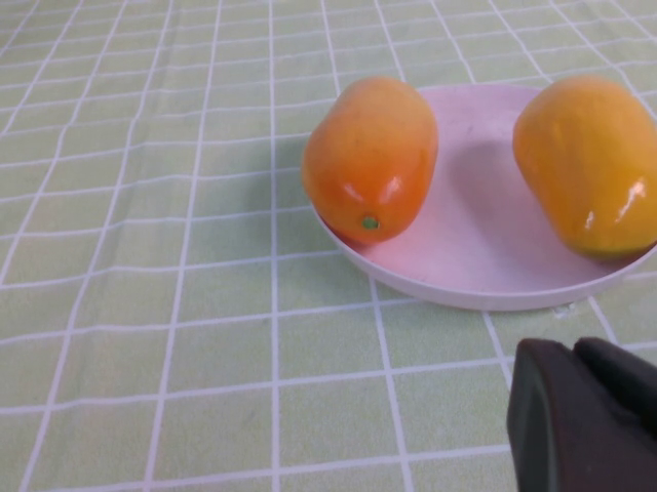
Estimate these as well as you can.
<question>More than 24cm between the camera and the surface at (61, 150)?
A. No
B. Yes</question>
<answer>B</answer>
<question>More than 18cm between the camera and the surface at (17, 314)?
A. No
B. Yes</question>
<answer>B</answer>
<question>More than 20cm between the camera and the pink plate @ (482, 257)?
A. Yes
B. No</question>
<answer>A</answer>
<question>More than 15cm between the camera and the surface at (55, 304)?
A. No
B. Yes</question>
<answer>B</answer>
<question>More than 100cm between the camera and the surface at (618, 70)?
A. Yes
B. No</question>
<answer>B</answer>
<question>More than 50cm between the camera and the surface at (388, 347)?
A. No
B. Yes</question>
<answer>A</answer>
